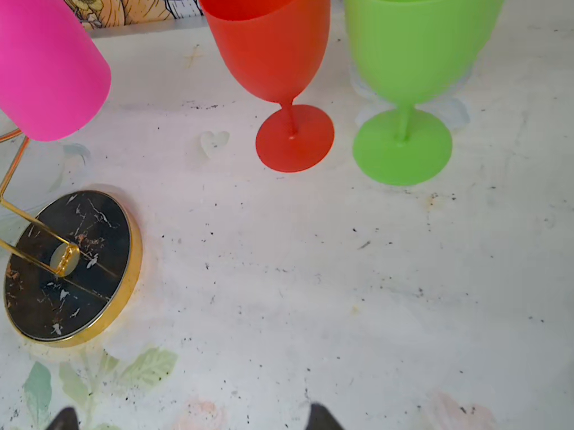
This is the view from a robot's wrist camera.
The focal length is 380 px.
deeper object, point (x=245, y=101) vs point (x=572, y=164) = point (x=245, y=101)
distance camera to point (x=159, y=409) = 0.293 meters
point (x=294, y=128) range from camera = 0.374 meters
real distance point (x=572, y=164) to point (x=109, y=297) = 0.376 meters
